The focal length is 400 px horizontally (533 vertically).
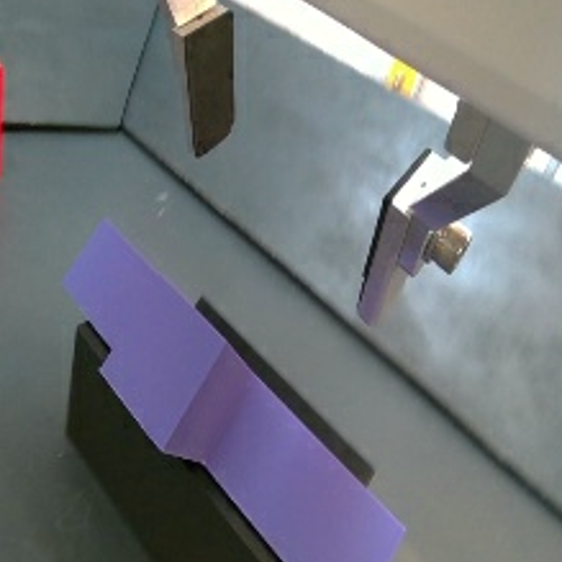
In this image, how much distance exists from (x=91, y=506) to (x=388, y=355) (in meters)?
0.25

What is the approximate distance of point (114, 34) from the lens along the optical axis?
1.549ft

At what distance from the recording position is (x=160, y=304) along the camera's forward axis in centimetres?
12.5

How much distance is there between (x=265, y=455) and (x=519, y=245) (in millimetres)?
313

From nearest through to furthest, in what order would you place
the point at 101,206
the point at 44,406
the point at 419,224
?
the point at 419,224, the point at 44,406, the point at 101,206

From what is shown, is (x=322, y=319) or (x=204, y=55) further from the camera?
(x=322, y=319)

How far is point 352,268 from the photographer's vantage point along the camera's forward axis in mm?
372

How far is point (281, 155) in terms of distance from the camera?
425 mm

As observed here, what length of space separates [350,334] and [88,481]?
23.8cm

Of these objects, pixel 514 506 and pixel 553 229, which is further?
pixel 553 229

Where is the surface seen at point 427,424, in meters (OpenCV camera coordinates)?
(0.111, 0.082, 0.309)

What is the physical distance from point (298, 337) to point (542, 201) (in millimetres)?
240

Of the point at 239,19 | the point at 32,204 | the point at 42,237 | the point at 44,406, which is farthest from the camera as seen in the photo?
the point at 239,19

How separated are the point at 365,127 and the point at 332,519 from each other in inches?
13.71

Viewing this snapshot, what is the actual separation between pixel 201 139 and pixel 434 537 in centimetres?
20.9

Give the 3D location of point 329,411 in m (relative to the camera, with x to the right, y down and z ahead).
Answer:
(0.033, 0.067, 0.274)

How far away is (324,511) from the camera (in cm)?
13.0

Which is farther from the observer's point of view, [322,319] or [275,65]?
[275,65]

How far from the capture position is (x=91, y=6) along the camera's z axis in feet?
1.47

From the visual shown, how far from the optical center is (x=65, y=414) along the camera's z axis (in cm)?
19.1

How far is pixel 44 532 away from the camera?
15.2cm

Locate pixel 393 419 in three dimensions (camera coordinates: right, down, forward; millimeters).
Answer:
(82, 76, 296)

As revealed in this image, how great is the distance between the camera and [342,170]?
1.337 feet
